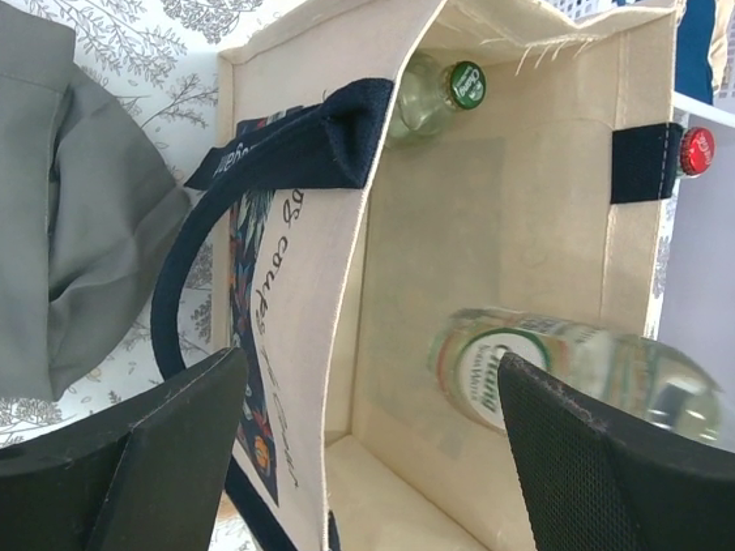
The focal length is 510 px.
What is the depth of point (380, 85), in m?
0.167
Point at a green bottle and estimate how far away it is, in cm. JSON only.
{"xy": [436, 92], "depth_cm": 30.2}
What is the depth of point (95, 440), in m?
0.080
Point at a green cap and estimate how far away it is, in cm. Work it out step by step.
Position in the image: (468, 84)
Edges: (467, 62), (467, 109)
Span in pixels = 109 - 62 = 47 px
Actual span ~ 2.6 cm
Depth = focal length * actual span / span in pixels = 510 * 2.6 / 47 = 28.2 cm
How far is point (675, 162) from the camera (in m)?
0.254
